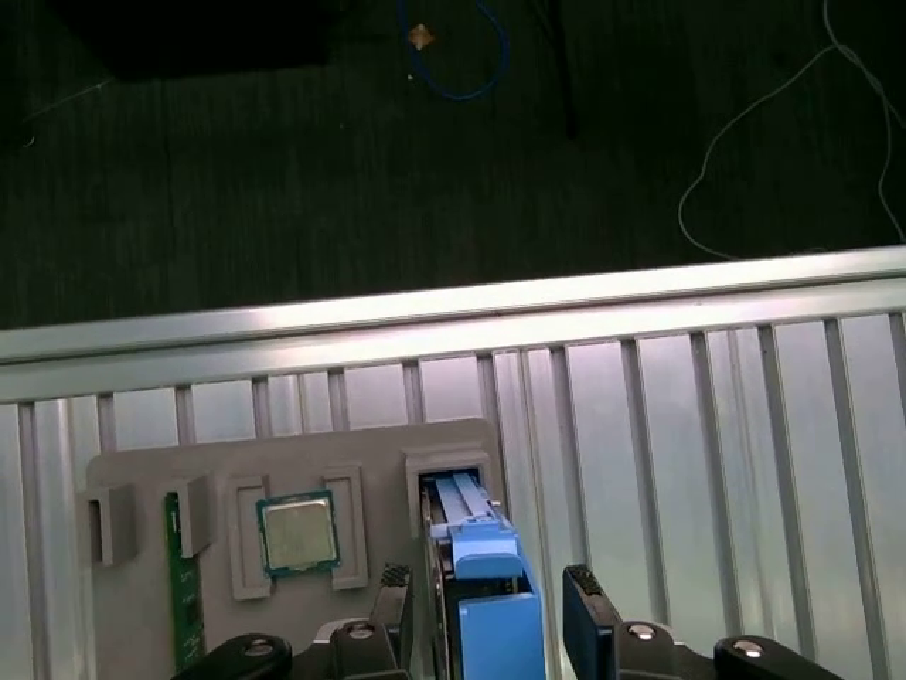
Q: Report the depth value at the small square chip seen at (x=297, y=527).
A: 26.7 centimeters
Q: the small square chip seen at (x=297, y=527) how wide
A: 3.5 centimeters
